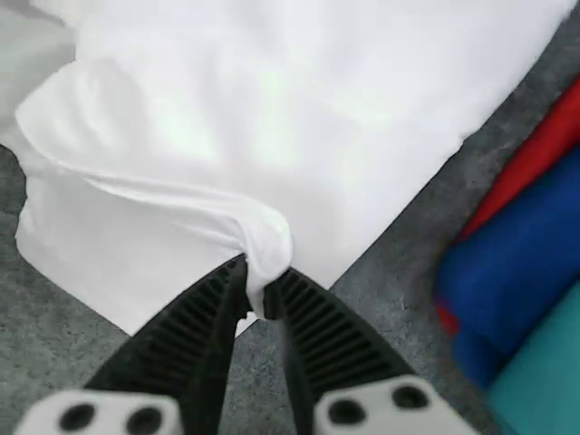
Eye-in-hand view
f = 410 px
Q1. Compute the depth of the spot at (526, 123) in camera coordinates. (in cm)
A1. approximately 18.0 centimeters

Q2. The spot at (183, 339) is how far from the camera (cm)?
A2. approximately 9.3 centimeters

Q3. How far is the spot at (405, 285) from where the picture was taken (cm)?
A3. approximately 20.2 centimeters

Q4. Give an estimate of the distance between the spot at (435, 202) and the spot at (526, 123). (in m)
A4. approximately 0.051 meters

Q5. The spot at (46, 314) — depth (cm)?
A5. approximately 19.6 centimeters

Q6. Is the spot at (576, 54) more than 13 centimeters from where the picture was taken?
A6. yes

